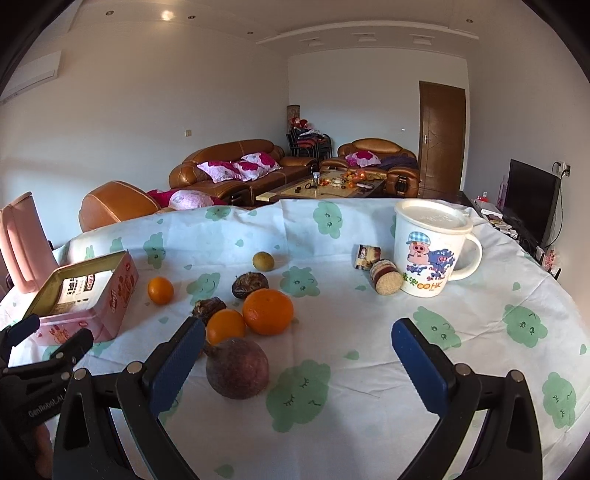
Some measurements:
What's nearer the camera in this picture, the surface at (382,132) or the surface at (303,219)?
Answer:
the surface at (303,219)
If I'm looking through this camera, how far away is the surface at (147,253)? Use metres. Roughly is fine.
Answer:
0.32m
What is the direct line distance between the surface at (315,176) and the surface at (147,253)? Use metres. Roughly is fine.
Answer:
1.80m
